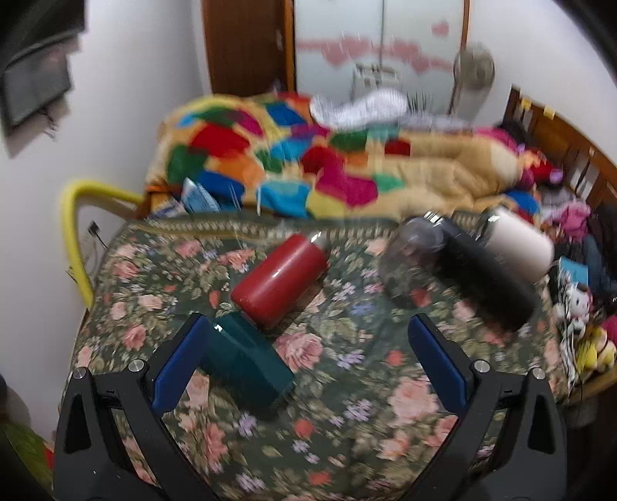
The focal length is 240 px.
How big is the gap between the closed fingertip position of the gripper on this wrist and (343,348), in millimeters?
146

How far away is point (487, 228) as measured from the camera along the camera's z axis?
270mm

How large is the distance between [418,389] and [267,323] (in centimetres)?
18.5

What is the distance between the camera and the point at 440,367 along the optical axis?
0.247 ft

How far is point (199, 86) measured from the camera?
1.964 metres

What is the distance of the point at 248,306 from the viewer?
22.9 cm

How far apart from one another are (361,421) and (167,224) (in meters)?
0.569

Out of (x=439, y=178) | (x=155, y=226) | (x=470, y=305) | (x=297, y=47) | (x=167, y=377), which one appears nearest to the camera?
(x=167, y=377)

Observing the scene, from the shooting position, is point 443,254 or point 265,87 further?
point 265,87

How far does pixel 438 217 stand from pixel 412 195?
0.282 meters

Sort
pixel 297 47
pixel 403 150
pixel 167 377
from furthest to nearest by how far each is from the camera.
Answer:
pixel 297 47
pixel 403 150
pixel 167 377

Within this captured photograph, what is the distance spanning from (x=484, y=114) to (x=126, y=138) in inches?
103.86

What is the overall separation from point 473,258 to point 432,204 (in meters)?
0.326

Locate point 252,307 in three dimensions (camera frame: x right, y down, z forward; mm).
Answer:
(-57, 59, 229)

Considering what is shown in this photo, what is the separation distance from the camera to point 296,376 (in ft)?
0.754

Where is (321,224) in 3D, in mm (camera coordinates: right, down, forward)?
(26, -50, 497)

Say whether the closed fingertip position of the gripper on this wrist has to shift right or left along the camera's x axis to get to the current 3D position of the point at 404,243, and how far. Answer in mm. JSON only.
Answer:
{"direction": "right", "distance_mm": 103}

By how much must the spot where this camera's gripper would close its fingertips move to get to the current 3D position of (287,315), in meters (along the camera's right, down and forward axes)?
(-0.026, 0.046, 0.146)

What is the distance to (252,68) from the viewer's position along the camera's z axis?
196.4 centimetres

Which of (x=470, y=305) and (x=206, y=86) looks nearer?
(x=470, y=305)

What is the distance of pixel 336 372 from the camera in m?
0.231

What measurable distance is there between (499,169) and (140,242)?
101.3 centimetres

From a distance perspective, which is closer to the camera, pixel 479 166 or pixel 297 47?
pixel 479 166

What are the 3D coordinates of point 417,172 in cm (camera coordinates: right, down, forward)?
(30.2, -21.3, 59.4)

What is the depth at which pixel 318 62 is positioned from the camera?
4.984ft

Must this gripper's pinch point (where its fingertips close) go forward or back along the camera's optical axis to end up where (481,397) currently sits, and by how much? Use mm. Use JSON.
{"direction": "back", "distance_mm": 81}

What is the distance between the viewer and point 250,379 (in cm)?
17.7
